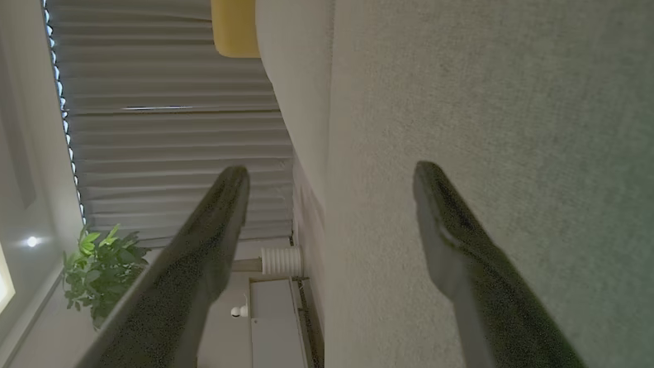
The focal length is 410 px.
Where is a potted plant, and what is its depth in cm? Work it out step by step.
Location: (106, 265)
Endpoints: (69, 307), (121, 238)
Size in the image = √((121 - 69)² + (307 - 238)²) = 86 px
Actual size ≈ 65.9 cm
Depth = focal length × actual size / size in the image = 410 × 65.9 / 86 = 314.2 cm
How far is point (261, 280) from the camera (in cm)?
325.5
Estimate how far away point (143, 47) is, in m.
3.565
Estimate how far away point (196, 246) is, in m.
0.080
